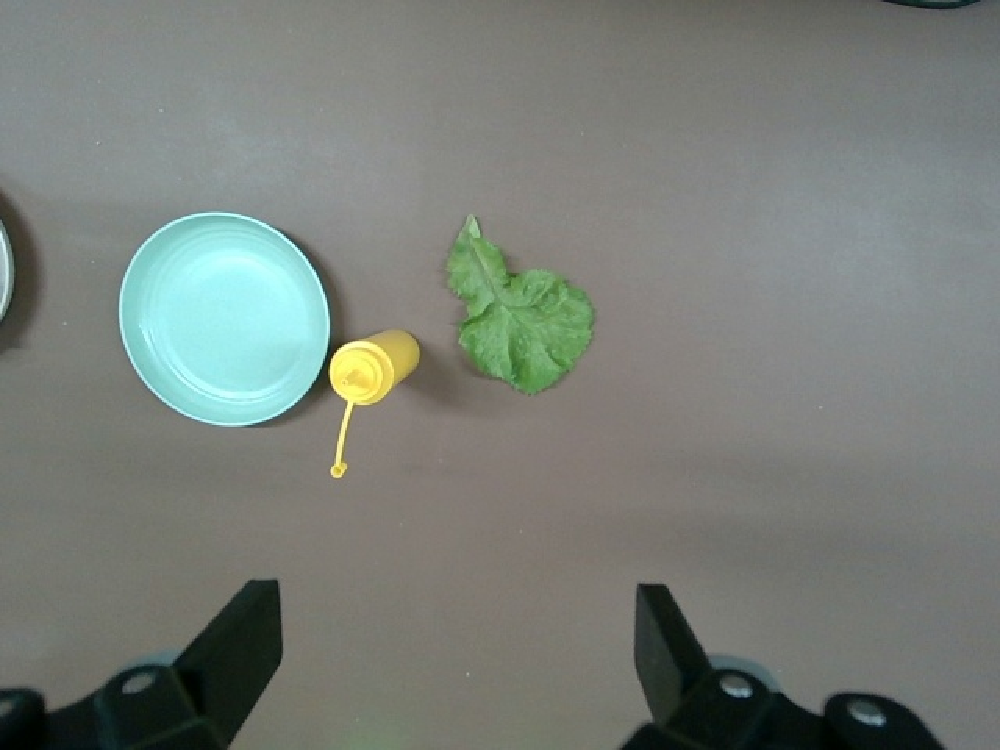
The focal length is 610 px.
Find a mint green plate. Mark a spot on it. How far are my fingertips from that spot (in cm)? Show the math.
Where the fingertips would meet: pixel (464, 597), depth ≈ 16.4 cm
Mint green plate: pixel (224, 311), depth ≈ 57.5 cm
Forward = object depth − fingertip depth = 57.5 − 16.4 = 41.1 cm
Right of the fingertips ≈ -25.7 cm
Down from the fingertips ≈ -12.3 cm
Straight-line distance = √(forward² + right² + down²) = √(41.1² + (-25.7)² + (-12.3)²) = 50.0 cm
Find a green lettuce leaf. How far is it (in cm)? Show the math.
Position in the image: (525, 332)
Edges: (448, 274), (575, 360)
Size in the image = √((575 − 448)² + (360 − 274)²) = 153 px
True size ≈ 14.3 cm
Distance from the camera = focal length × true size ÷ size in the image = 610 × 14.3 ÷ 153 = 57.0 cm
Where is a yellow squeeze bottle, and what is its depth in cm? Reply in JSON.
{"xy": [369, 366], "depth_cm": 42.9}
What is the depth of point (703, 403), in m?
0.579
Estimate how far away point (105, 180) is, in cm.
56.4
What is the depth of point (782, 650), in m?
0.619
